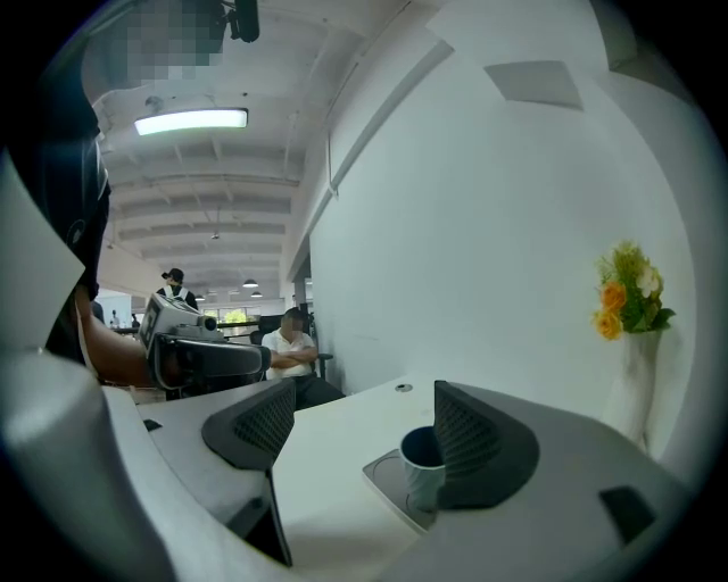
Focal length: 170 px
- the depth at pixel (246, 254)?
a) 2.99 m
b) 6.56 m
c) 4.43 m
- c
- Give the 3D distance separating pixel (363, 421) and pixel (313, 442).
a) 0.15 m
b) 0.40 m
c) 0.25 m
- a
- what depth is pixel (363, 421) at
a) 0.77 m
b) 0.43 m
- b
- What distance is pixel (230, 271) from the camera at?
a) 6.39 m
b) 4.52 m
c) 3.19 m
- b
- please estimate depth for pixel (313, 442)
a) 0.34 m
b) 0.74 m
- a
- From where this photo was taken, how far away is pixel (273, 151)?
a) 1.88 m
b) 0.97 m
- a
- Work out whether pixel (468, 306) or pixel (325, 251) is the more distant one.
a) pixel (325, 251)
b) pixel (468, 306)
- a
